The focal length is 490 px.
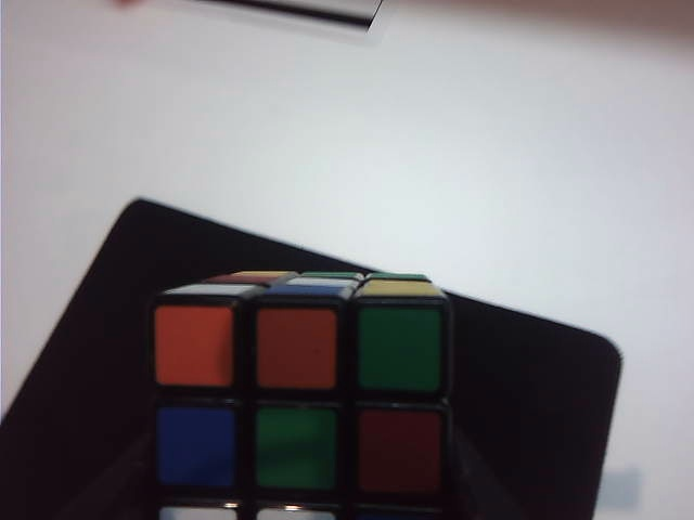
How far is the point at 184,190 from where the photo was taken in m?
0.386

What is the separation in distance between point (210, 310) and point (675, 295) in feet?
0.995

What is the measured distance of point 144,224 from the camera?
376mm

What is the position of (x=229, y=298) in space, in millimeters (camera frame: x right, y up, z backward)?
(-24, -8, -95)

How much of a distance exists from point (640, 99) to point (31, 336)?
470 mm

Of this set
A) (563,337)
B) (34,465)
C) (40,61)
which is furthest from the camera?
(40,61)

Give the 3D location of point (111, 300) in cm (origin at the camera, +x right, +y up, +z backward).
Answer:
(-17.4, -3.0, -35.6)

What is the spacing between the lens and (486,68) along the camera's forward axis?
1.261ft

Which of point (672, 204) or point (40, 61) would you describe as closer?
point (672, 204)

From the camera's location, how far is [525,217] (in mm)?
334

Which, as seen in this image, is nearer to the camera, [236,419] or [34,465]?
[236,419]

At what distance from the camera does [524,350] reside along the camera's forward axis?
0.299m

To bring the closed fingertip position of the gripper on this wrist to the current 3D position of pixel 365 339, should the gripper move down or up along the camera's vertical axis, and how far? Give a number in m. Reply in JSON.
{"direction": "up", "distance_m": 0.022}

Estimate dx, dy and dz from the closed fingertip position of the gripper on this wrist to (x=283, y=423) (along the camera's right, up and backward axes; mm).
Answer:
(-4, 6, 4)

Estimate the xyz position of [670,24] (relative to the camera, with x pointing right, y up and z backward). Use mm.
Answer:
(241, 178, -374)

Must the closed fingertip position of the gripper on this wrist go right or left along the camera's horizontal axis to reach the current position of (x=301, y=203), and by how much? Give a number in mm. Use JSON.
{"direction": "left", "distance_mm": 29}

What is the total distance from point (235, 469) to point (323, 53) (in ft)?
1.270

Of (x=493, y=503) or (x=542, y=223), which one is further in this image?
(x=542, y=223)

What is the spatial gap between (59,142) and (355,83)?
25.8 cm

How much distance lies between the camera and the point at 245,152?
1.282 feet

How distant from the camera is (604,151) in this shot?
13.51 inches

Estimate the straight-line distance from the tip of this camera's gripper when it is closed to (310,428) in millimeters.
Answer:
7

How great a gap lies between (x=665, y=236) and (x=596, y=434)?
134 millimetres

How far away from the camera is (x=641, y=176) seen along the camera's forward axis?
0.332 meters

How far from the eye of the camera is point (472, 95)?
14.85 inches

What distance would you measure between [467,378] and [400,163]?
0.162 m

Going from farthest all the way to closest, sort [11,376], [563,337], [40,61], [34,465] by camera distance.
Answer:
1. [40,61]
2. [11,376]
3. [34,465]
4. [563,337]
